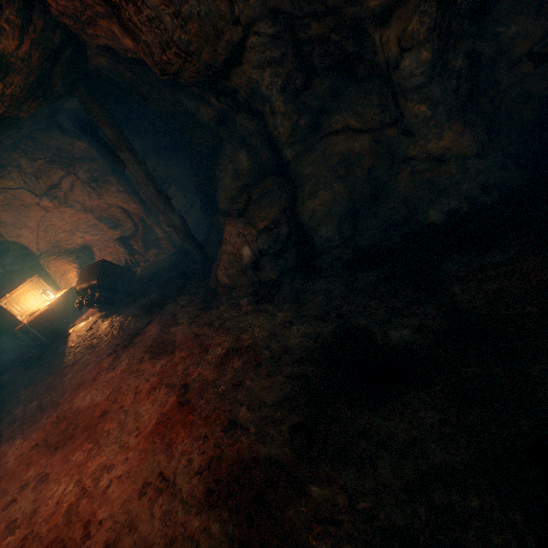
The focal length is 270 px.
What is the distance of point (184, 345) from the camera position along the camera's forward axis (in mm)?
4469

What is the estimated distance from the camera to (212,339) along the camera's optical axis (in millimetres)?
4168

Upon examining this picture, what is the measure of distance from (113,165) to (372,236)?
329 inches

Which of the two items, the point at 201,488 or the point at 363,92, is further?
the point at 363,92

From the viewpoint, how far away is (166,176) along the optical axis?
984 cm

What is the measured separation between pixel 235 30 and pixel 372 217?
130 inches

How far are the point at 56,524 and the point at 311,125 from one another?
6.20m

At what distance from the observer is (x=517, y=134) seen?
4141mm

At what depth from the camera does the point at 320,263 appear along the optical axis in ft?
15.0

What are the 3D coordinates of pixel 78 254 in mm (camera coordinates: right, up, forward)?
(-7910, 779, 11078)

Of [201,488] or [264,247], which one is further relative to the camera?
[264,247]

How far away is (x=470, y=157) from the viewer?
3.80m

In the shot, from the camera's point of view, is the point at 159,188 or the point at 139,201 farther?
the point at 139,201

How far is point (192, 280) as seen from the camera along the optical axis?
680cm

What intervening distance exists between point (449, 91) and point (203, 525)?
18.2 ft

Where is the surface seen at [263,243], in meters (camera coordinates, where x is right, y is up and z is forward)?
(-0.18, 0.52, 4.67)

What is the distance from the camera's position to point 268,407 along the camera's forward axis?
2.79m

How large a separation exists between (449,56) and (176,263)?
7.70 metres

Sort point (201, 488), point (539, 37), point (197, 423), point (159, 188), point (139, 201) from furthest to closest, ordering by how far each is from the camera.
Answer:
point (139, 201), point (159, 188), point (539, 37), point (197, 423), point (201, 488)

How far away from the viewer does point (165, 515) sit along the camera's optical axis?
91.9 inches

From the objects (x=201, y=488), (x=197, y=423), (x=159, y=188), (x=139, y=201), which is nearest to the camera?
(x=201, y=488)

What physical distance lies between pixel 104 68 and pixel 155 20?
2714 millimetres

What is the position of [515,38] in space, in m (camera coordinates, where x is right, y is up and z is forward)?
(3.28, 3.20, 3.73)
